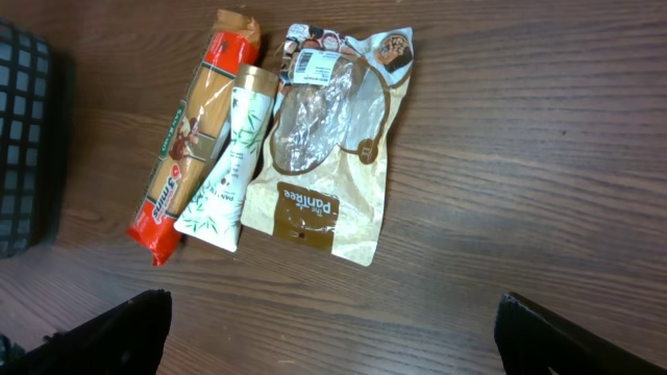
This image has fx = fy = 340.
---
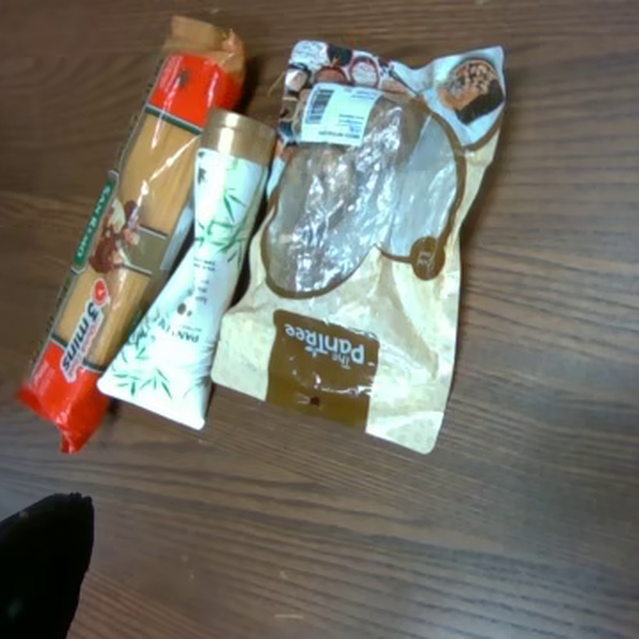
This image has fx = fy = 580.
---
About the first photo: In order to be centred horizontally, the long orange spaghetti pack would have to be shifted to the right.
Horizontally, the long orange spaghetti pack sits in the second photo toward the left.
